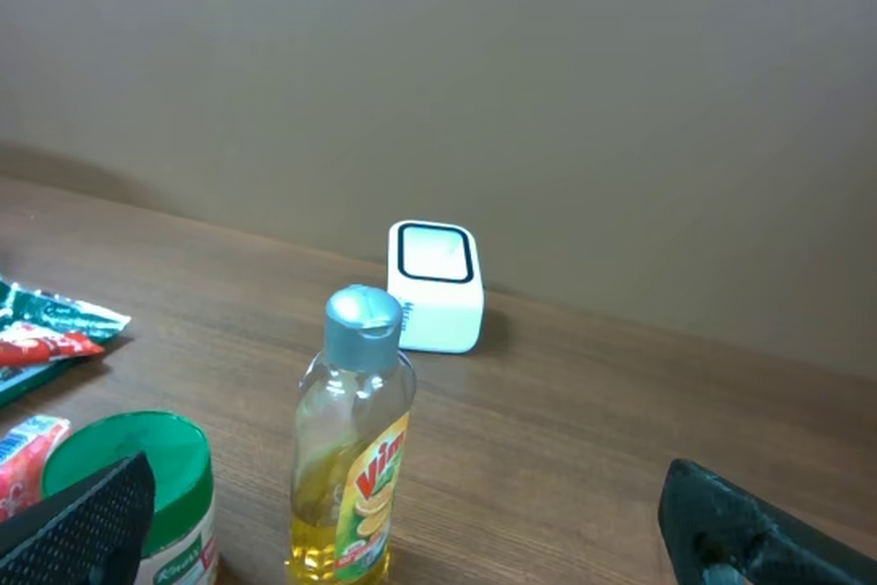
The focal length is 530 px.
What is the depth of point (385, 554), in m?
0.272
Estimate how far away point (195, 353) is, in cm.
44.4
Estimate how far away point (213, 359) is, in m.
0.440
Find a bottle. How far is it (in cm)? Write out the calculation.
Pixel: (359, 379)
Opposite edges: (296, 429), (403, 446)
Apparent span = √((403 − 296)² + (446 − 429)²) = 108 px
Actual span ≈ 4.6 cm
Distance = focal length × actual span / apparent span = 530 × 4.6 / 108 = 22.6 cm
